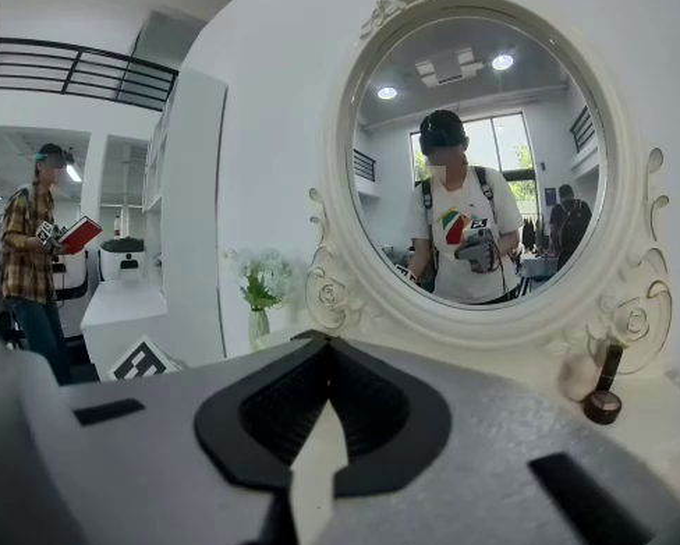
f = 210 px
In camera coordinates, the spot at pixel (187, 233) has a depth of 75 cm.
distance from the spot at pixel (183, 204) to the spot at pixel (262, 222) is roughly 46 cm
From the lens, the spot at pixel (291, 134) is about 47 cm away.
